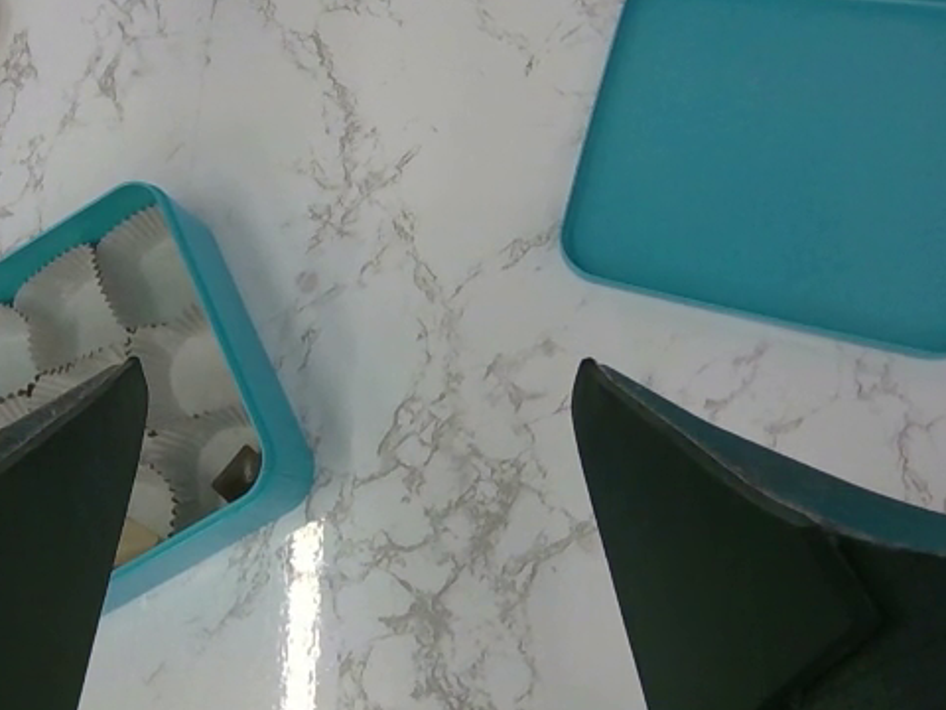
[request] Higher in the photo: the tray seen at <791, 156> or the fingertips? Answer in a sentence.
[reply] In the photo, the tray seen at <791, 156> appears higher than the fingertips.
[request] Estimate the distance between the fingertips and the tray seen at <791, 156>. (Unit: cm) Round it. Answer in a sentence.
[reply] The distance from the fingertips to the tray seen at <791, 156> is 32cm.
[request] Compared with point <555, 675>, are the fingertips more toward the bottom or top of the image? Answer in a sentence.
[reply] The fingertips are closer to the top edge than point <555, 675>.
